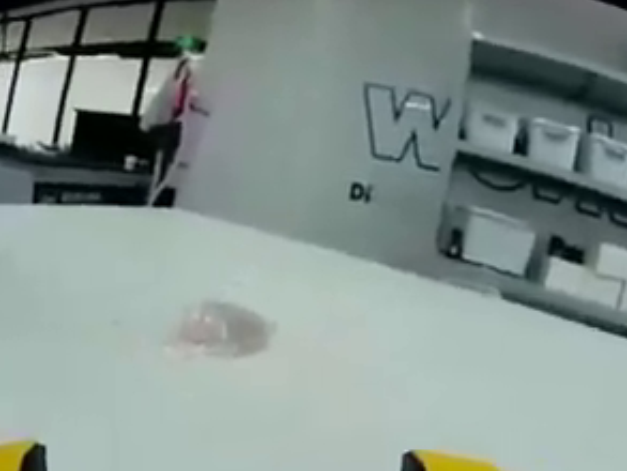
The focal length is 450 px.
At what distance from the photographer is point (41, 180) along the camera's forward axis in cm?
201.3

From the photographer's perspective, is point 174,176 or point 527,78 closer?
point 527,78

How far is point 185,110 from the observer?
2.69 metres

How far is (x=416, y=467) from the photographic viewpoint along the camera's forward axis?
0.09 m

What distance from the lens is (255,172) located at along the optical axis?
2.92 m

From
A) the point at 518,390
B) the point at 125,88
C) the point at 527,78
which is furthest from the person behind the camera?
the point at 125,88

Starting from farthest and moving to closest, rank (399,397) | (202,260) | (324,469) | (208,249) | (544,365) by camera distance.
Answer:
(208,249), (202,260), (544,365), (399,397), (324,469)

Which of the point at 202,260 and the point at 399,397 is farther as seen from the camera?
the point at 202,260

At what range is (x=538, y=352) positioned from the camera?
600 millimetres

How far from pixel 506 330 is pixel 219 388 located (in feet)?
1.84

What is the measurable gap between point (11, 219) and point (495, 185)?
2.68 meters

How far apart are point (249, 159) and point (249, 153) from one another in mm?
43

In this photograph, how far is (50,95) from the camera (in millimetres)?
4050

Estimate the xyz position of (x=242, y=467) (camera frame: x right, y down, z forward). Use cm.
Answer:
(-3.2, 12.0, 21.0)

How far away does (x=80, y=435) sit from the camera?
0.623ft

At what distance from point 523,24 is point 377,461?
312.2 cm

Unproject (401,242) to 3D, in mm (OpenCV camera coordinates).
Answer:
(559, 45, 2826)

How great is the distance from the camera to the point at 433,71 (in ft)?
9.00

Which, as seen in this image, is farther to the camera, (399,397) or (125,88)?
(125,88)

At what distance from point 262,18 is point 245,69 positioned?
39.6 centimetres

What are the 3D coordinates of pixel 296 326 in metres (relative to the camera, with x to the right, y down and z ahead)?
(-0.016, 0.095, 0.470)

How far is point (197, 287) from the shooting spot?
518mm

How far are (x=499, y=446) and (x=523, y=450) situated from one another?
22mm
